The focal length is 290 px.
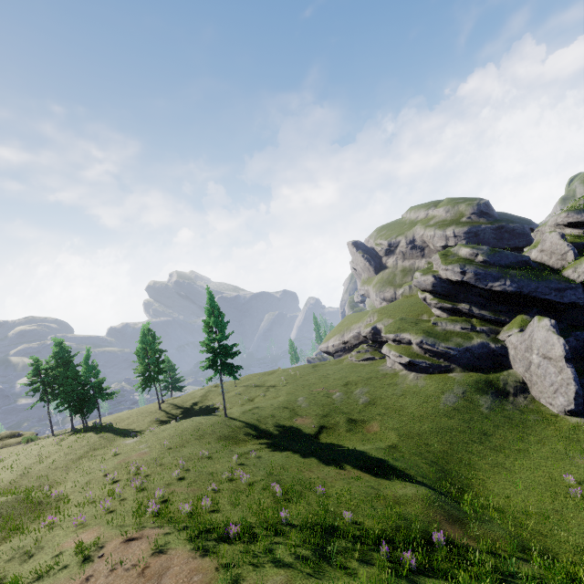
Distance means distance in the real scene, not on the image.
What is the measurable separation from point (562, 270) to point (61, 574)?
1956 inches

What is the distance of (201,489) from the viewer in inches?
776

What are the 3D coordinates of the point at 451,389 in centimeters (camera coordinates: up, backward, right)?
(-1083, -3253, 1774)

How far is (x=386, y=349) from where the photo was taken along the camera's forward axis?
139 ft

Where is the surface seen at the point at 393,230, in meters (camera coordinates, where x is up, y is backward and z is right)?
(16.57, -78.56, 27.37)

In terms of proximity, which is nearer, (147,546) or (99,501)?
(147,546)

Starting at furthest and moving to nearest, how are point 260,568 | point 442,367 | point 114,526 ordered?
1. point 442,367
2. point 114,526
3. point 260,568

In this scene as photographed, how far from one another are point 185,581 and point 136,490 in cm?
1096

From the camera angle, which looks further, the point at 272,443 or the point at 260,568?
the point at 272,443

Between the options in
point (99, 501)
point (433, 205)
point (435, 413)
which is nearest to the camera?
point (99, 501)

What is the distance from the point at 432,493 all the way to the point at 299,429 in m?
14.1

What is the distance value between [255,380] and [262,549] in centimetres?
4082

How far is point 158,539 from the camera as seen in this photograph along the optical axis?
13633mm

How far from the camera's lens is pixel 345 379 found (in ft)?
137

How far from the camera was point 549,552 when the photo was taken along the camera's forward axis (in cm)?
1559

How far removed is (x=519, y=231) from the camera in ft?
185

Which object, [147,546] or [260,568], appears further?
[147,546]

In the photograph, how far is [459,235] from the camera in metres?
58.1

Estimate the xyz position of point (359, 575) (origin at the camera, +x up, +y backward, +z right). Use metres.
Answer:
(-9.74, -10.04, 2.34)

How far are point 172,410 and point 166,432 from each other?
15253 mm

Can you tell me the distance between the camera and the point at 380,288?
7031 cm

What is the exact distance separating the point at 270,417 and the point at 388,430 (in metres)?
12.8

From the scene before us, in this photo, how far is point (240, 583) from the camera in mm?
10242
